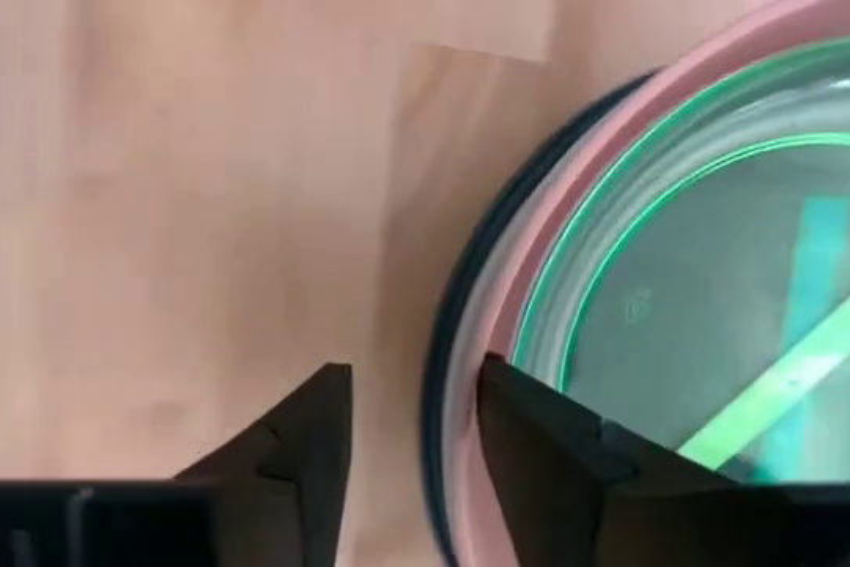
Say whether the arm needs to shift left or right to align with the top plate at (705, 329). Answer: right
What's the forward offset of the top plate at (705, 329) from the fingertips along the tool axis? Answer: approximately 3 cm
